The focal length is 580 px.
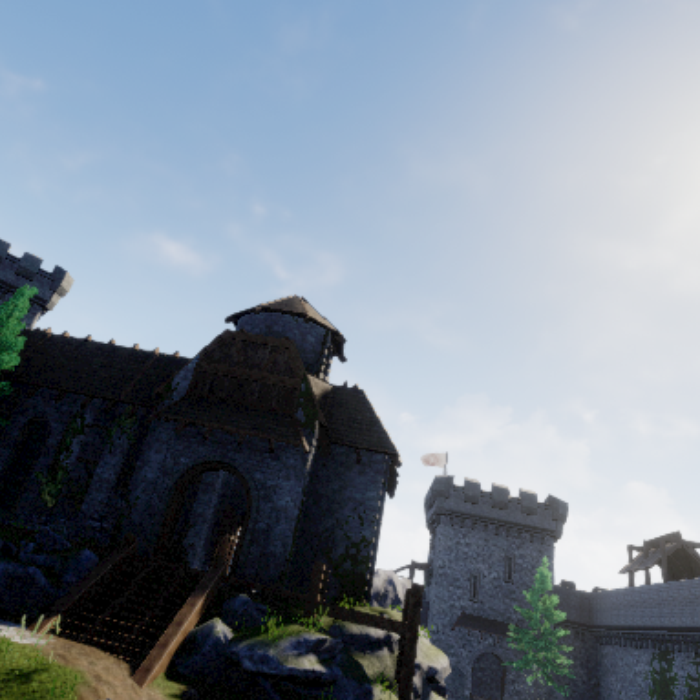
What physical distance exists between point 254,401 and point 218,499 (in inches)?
441

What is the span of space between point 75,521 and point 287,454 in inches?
377

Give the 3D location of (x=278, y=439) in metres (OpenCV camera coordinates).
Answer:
(-2.70, 3.21, 22.25)

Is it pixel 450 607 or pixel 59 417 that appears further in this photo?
pixel 450 607

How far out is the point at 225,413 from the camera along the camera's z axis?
23.1m

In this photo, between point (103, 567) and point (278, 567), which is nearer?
point (103, 567)

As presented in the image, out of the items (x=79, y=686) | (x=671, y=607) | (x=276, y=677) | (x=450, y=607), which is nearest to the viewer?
(x=79, y=686)

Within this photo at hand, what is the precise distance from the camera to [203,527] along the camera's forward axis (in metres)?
29.9

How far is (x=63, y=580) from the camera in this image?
17.2 meters

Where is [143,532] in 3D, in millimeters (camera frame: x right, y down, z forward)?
(-7461, 6418, 21823)

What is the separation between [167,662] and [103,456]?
1285 centimetres

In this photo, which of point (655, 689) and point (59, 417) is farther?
point (655, 689)

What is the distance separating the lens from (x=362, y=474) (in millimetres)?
25517

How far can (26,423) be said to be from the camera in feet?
86.9

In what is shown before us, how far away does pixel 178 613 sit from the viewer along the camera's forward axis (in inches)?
641

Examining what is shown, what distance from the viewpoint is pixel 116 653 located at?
582 inches

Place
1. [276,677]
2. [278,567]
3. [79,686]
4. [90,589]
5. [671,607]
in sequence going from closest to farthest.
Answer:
[79,686]
[276,677]
[90,589]
[278,567]
[671,607]

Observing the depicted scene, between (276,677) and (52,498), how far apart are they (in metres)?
14.3

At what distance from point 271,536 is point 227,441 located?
151 inches

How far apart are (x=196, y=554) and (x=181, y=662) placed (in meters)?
14.6

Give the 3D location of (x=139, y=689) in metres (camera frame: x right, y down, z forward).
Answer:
(-4.53, 7.14, 13.48)

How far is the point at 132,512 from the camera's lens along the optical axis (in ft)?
72.3

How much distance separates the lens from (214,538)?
106ft
